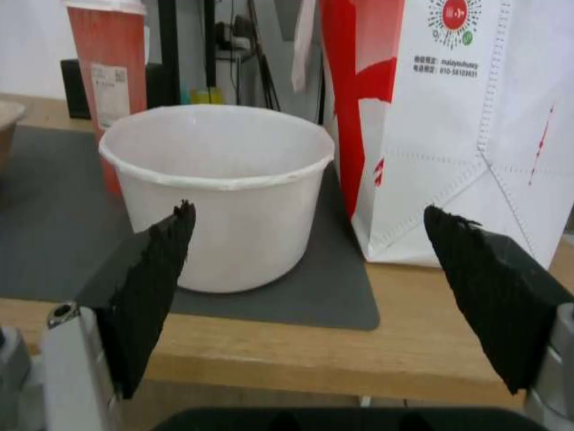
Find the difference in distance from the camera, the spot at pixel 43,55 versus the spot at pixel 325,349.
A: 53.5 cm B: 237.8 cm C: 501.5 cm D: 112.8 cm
A
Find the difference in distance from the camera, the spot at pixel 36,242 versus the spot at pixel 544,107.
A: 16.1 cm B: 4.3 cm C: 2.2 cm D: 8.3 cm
B
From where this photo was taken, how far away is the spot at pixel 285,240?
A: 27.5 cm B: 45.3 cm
A
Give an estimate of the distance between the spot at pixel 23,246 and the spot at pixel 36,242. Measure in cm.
1.0 cm
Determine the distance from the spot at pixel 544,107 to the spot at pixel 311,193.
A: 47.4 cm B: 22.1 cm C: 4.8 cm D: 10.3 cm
B
